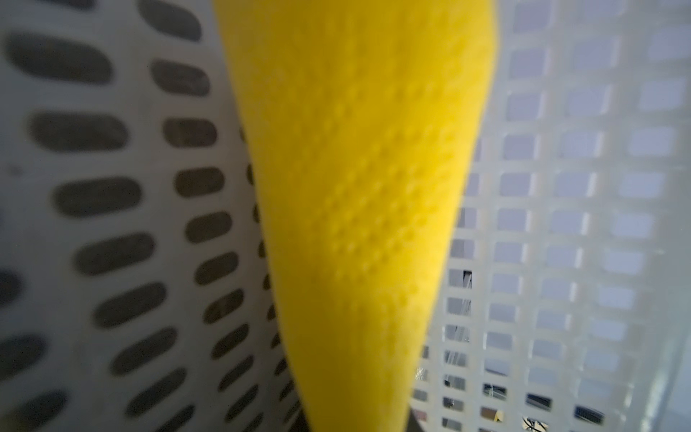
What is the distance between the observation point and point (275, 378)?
0.083m

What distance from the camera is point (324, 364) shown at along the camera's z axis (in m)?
0.062

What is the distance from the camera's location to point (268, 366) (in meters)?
0.080

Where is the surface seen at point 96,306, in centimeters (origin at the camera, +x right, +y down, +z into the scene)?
(-4.7, 1.6, 4.5)

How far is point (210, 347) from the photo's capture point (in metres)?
0.063

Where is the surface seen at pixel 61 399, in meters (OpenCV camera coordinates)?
(-0.051, 0.031, 0.042)

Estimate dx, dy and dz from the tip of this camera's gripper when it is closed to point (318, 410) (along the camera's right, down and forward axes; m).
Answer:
(-0.007, -0.006, -0.035)

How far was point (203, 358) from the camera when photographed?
2.44 inches

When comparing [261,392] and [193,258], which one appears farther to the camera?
[261,392]

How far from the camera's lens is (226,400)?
0.068m

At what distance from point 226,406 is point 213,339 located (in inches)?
0.82

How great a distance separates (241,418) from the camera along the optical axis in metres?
0.073

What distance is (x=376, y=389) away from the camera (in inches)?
2.42

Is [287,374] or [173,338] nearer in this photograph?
[173,338]

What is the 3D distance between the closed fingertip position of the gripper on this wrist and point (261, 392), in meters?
0.032

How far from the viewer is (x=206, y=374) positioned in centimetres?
6.3

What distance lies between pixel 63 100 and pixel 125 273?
3.0 centimetres

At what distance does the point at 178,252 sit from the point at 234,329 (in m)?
0.027

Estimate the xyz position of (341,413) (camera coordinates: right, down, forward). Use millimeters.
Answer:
(-2, 48, 62)

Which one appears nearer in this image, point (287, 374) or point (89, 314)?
point (89, 314)
